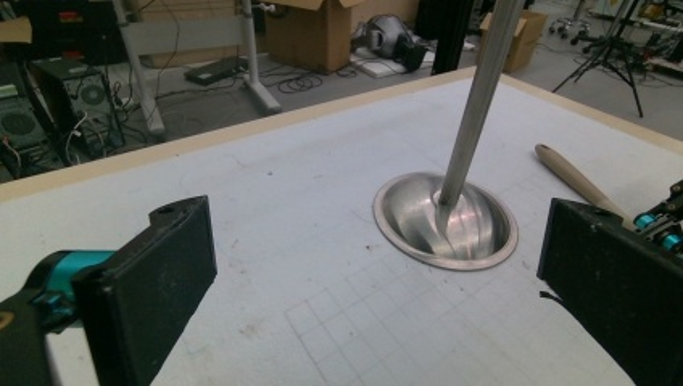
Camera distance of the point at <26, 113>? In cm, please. 121.4 cm
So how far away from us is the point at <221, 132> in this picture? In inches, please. 19.2 in
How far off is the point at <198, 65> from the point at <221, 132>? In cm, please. 216.1 cm
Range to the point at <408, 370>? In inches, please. 9.6 in
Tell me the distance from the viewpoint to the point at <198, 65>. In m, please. 2.341 m
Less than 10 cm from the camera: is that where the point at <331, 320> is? No
